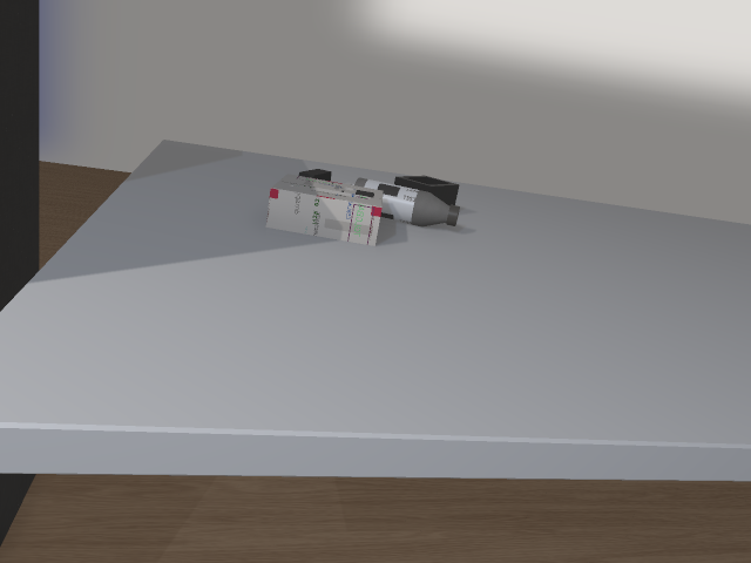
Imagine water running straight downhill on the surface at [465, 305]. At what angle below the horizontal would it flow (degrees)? 0
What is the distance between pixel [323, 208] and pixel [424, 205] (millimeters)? 190
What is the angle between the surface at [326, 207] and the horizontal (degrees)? 90
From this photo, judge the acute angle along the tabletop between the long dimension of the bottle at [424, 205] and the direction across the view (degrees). 14
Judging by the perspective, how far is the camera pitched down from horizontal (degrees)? 18
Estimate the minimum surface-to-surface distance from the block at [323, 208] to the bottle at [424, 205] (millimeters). 26
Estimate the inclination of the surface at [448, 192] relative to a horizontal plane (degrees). 90
